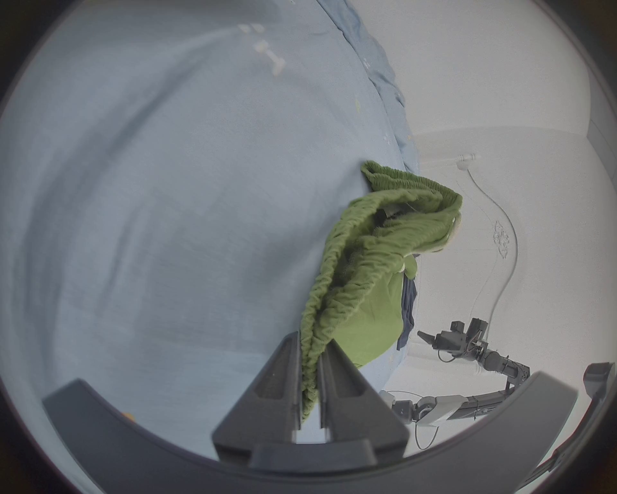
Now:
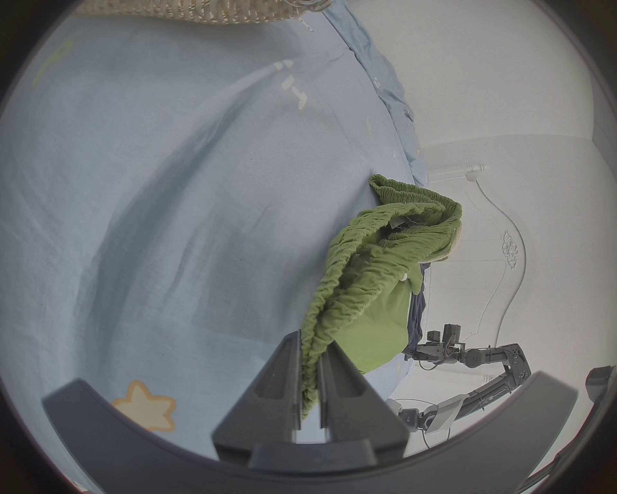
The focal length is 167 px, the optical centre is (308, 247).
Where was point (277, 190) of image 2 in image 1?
[242, 162]
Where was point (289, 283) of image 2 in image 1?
[261, 277]
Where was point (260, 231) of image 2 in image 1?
[219, 212]
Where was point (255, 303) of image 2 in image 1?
[216, 303]
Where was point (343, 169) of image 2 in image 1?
[328, 145]
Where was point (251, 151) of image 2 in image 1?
[210, 117]
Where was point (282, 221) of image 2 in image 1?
[250, 200]
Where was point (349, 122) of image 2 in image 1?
[336, 97]
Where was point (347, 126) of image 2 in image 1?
[333, 101]
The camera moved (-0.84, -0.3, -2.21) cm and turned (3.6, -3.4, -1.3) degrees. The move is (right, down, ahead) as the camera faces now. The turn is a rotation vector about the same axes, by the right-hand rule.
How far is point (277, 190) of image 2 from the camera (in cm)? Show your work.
Same point in image 1: (242, 162)
Lens distortion: too large to triangulate
Estimated depth: about 10.6 cm
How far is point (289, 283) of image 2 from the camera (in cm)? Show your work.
Same point in image 1: (261, 277)
Lens distortion: small
Without the rotation = (261, 277) rotated by (-3.6, 3.4, 1.3) degrees = (270, 286)
Shift in x = 270 - 289 = -19 px
Pixels from centre = 270 - 308 = -38 px
Depth = (focal length * move right - pixels from centre * move ahead) / shift = (167 * (-0.84) - (-38) * (-2.21)) / (-19) = (-140.28 - 83.98) / (-19) = -224.26 / (-19) = 11.8 cm
